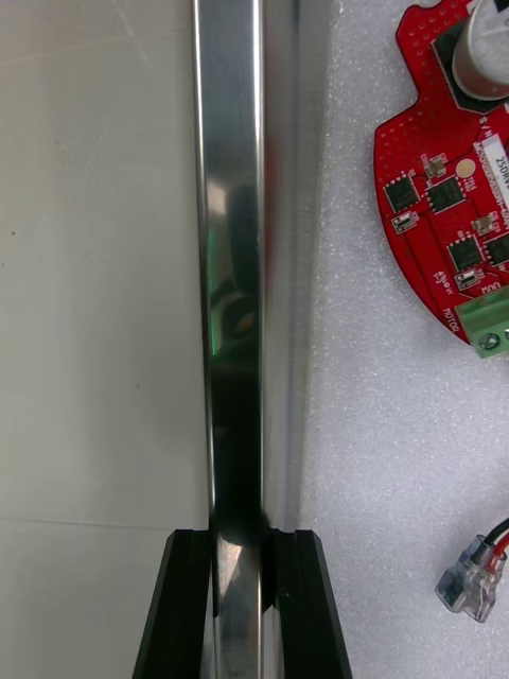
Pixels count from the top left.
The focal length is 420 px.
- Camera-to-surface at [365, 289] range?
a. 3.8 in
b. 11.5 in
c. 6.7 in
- a.
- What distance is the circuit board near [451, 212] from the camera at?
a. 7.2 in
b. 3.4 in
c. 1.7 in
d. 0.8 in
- b.
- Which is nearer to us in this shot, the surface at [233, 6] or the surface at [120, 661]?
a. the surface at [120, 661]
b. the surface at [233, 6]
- b.
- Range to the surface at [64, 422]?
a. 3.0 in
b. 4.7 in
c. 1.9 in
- b.
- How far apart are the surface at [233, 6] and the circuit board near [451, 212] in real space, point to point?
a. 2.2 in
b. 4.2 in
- a.
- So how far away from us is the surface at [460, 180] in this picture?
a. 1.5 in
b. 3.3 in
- b.
